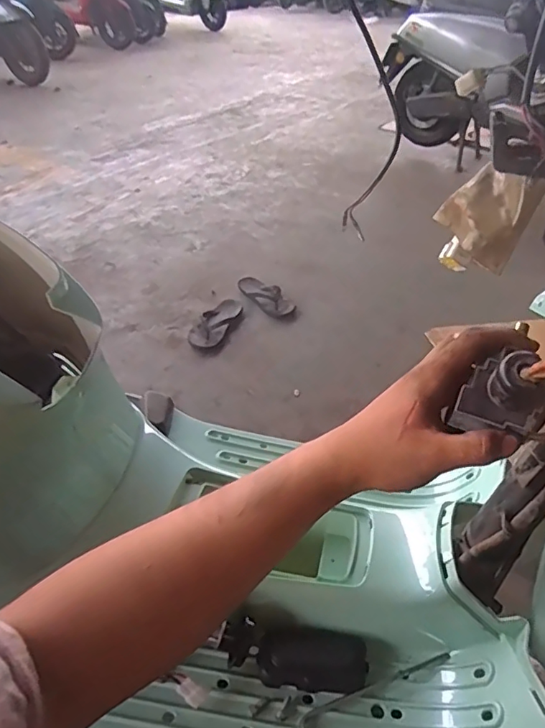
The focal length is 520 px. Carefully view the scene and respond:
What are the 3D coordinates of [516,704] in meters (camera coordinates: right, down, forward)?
(0.211, 0.295, 0.427)

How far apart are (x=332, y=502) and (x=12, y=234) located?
1.383 ft

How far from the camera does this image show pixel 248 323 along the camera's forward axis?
5.181 ft

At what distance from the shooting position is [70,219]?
6.821ft

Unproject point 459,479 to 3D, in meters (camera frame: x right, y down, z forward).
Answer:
(0.245, 0.151, 0.659)

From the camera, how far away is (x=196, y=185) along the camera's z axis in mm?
2379

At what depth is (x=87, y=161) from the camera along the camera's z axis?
8.301 ft

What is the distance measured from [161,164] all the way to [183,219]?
1.928 feet

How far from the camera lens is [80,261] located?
1.817m

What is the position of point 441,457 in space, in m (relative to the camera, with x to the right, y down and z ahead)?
(0.106, 0.058, 0.316)

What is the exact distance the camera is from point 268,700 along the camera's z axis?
50.2 centimetres

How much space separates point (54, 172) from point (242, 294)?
126.9cm

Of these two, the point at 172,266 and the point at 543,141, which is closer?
the point at 543,141

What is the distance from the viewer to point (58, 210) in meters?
2.184

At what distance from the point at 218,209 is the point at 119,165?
694mm

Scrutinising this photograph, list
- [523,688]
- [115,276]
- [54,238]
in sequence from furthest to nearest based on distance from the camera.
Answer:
[54,238], [115,276], [523,688]

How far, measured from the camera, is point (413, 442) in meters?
0.323

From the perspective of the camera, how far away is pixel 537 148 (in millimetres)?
295

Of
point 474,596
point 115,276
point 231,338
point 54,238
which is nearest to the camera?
point 474,596

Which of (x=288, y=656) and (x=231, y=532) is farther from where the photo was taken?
(x=288, y=656)

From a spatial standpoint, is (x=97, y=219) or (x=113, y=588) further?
(x=97, y=219)

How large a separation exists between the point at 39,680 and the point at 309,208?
2136mm

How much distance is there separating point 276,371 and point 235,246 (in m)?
0.749
